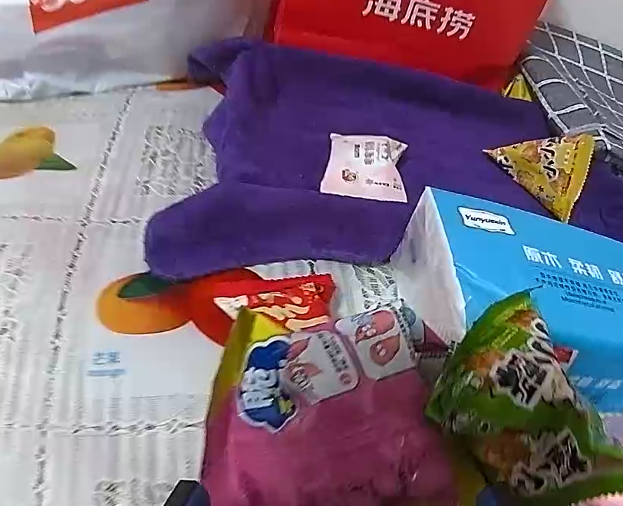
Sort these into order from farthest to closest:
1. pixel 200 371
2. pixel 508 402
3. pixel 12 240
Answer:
pixel 12 240 → pixel 200 371 → pixel 508 402

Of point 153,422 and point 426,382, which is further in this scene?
point 153,422

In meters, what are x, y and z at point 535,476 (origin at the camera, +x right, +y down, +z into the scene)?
(0.067, 0.064, 0.118)

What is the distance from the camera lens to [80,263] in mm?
217

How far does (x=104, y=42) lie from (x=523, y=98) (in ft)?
1.267

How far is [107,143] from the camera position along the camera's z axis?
0.294 meters

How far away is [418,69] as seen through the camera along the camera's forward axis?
40.3 centimetres

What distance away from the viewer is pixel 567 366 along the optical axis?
0.181m

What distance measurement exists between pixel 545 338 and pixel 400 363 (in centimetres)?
4.4

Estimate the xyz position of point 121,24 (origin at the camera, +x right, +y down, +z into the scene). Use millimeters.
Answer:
(-139, -178, 304)

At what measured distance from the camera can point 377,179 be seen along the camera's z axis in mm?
285

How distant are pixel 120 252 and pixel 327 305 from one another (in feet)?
0.355

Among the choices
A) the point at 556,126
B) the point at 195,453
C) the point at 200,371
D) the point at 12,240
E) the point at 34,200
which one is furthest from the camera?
the point at 556,126

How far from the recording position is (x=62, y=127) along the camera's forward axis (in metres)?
0.303

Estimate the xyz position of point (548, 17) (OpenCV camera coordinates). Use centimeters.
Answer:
(27.5, -31.1, 48.0)

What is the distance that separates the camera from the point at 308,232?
239mm

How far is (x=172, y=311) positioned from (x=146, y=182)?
0.329 ft

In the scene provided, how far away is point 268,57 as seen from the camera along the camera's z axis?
0.359m

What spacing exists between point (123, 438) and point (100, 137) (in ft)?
0.710

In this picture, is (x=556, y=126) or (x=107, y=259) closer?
(x=107, y=259)

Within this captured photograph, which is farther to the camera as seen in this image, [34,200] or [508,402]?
[34,200]

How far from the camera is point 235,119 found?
0.903 feet

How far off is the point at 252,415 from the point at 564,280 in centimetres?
14.9
